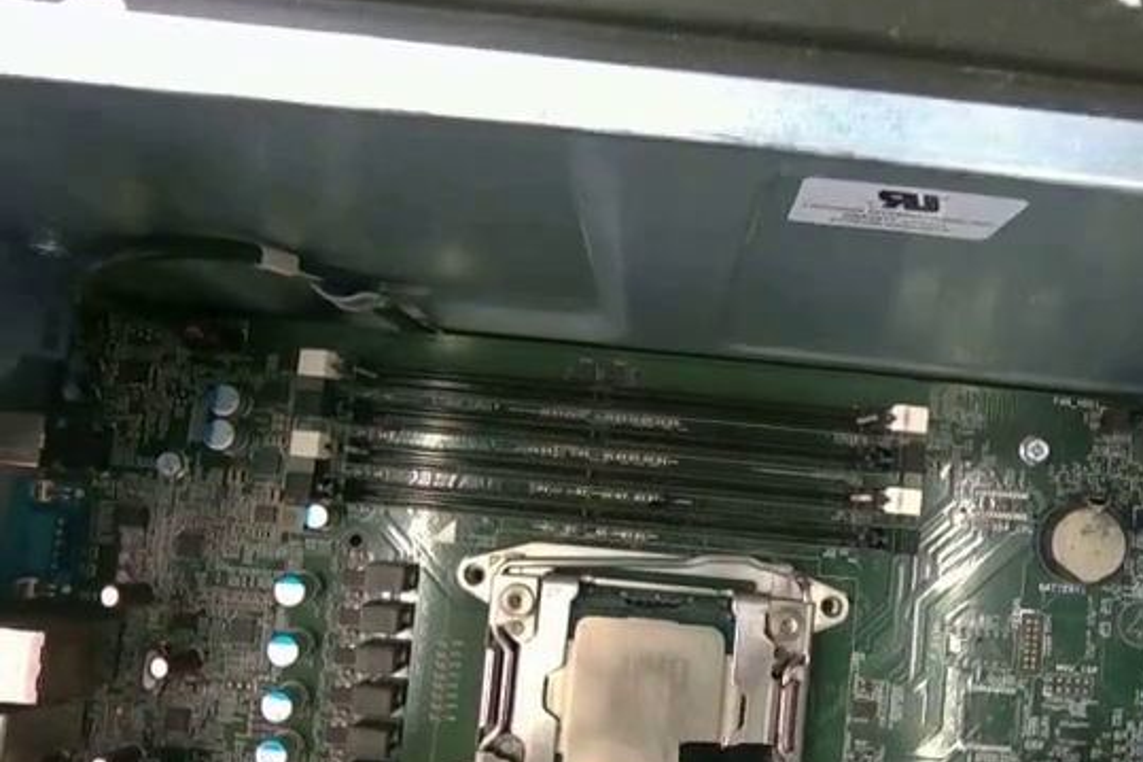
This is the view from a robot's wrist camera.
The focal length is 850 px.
A straight line from the cpu cover at pixel (x=516, y=659) to the coin battery at pixel (x=1084, y=542) would be 15.1 centimeters long.
The width across the coin battery at pixel (x=1084, y=542) works out to 2.3 centimeters.
The depth of the coin battery at pixel (x=1084, y=542) is 22.0 centimeters.
